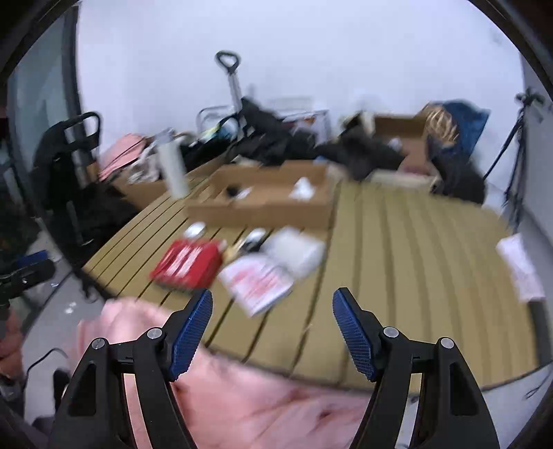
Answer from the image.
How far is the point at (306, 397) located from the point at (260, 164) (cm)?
75.2
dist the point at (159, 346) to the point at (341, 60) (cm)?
116.0
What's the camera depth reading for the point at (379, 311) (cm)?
25.6
